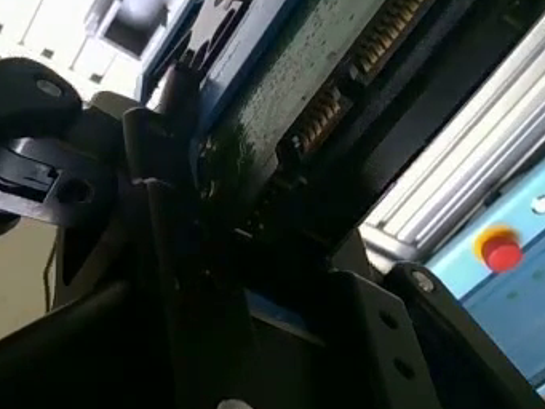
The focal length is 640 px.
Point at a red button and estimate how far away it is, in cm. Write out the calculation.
Pixel: (499, 251)
Opposite edges: (484, 261), (518, 244)
Size in pixels = sqrt((518 - 484)**2 + (261 - 244)**2) = 38 px
True size ~ 3.0 cm
Depth = focal length * true size / size in pixels = 640 * 3.0 / 38 = 50.5 cm
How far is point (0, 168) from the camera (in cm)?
10.4
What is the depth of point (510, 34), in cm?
9.0
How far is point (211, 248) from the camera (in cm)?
9.4
